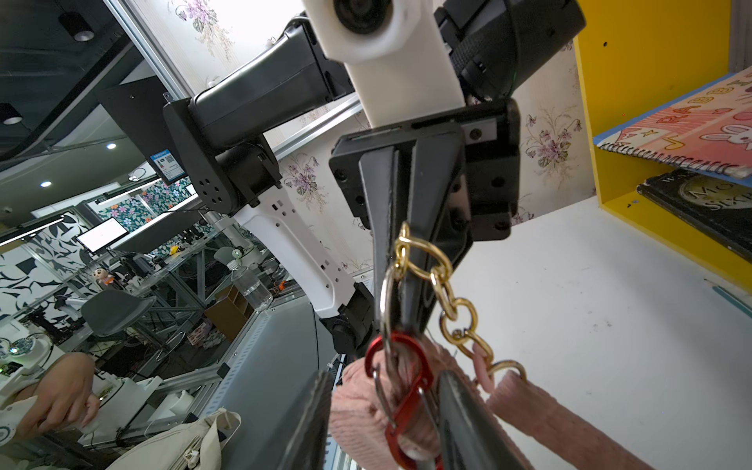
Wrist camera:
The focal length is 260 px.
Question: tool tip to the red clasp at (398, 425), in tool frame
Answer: right 0.6 centimetres, down 0.9 centimetres, back 0.8 centimetres

